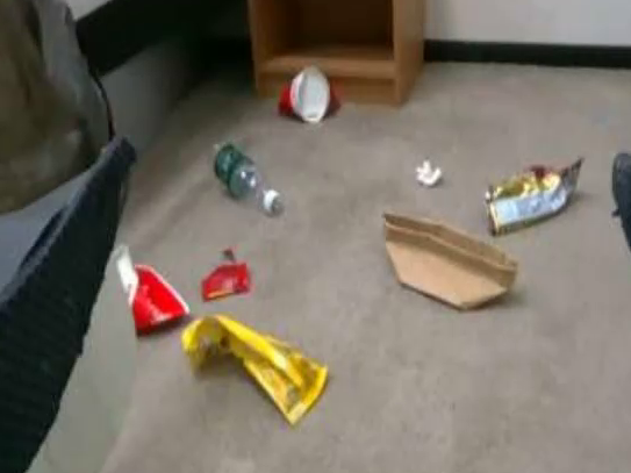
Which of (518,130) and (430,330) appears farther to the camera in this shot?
(518,130)

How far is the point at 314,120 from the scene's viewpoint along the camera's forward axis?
130.7cm

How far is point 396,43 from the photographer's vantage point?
50.05 inches

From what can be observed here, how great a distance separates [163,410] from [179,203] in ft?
1.420

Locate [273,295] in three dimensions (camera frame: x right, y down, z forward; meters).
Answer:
(-0.060, 0.063, 0.837)

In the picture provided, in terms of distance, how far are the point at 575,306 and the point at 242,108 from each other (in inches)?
35.50

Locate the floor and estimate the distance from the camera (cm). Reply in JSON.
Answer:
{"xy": [517, 415], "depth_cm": 63.1}

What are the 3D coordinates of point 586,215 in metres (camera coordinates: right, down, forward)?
(0.447, -0.027, 0.917)

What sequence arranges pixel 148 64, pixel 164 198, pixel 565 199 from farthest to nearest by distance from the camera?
pixel 148 64 > pixel 164 198 > pixel 565 199

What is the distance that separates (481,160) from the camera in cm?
109.0

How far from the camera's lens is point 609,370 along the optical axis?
66.7 centimetres

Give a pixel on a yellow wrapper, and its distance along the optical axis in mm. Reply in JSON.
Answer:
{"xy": [255, 362], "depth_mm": 687}

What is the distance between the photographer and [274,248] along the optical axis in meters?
0.932

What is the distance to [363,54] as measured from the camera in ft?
4.680

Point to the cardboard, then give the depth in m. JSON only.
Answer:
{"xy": [447, 262], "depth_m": 0.812}

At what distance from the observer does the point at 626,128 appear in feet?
3.736

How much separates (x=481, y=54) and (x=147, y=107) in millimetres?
878

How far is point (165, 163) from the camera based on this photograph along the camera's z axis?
1204 millimetres

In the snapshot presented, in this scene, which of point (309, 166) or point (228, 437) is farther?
point (309, 166)

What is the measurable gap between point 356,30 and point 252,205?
0.659m
